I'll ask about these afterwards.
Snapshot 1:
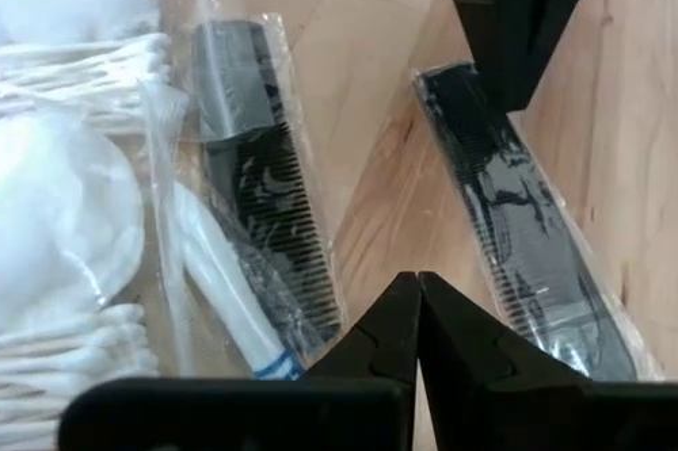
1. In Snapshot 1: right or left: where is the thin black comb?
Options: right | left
right
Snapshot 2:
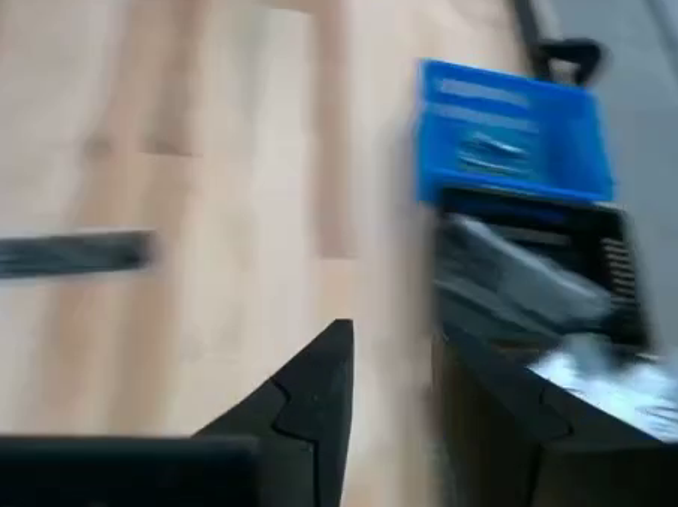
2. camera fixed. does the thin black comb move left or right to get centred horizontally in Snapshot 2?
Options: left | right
right
